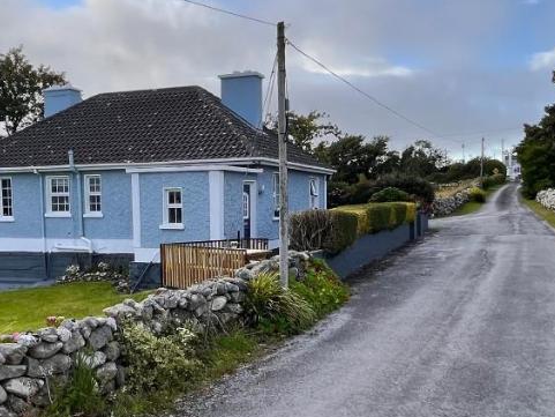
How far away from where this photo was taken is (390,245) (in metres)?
22.2

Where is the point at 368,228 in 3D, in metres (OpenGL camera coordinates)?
(2.87, -0.68, -19.79)

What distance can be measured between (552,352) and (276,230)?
1265 cm

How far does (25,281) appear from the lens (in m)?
20.8

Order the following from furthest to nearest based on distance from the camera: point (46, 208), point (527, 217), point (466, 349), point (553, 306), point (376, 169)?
point (376, 169) → point (527, 217) → point (46, 208) → point (553, 306) → point (466, 349)

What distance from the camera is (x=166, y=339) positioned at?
8430mm

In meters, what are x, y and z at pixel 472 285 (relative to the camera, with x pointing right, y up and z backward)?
(4.74, -1.93, -15.21)

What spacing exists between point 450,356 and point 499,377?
1.07 metres

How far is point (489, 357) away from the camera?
9.33 metres

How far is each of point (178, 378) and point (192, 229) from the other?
1087 cm

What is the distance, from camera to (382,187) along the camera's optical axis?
41323mm

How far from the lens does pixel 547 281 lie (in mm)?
15492

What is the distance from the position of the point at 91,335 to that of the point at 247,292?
14.1ft

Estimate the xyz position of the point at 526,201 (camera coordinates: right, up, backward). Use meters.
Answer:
(19.74, 0.39, -50.08)

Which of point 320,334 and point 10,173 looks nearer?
point 320,334

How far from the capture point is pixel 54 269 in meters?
20.5

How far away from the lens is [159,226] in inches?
755

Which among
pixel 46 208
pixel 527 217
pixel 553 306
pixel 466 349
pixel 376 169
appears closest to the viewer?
pixel 466 349

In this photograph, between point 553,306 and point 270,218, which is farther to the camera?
point 270,218

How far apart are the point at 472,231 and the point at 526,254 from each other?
820 centimetres

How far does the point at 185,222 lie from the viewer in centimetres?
1896

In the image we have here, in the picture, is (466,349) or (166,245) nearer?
(466,349)

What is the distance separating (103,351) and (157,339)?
100cm
